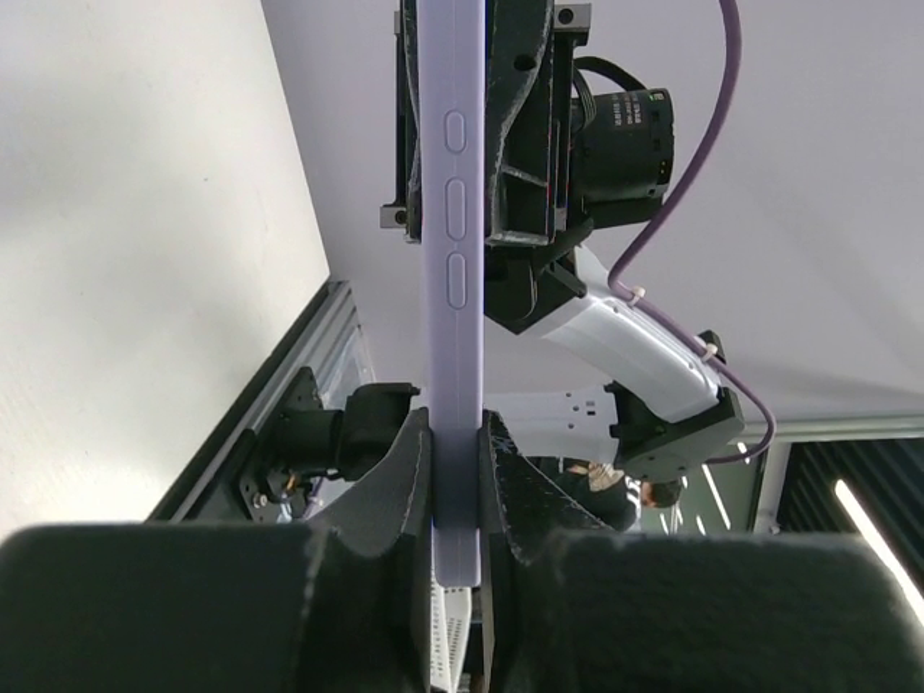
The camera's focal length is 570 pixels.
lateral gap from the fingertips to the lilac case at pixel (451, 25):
left: 0.1 cm
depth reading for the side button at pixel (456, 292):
11.3 cm
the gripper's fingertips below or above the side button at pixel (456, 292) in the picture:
below
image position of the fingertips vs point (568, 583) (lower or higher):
higher
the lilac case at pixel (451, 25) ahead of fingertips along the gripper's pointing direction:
2.7 cm
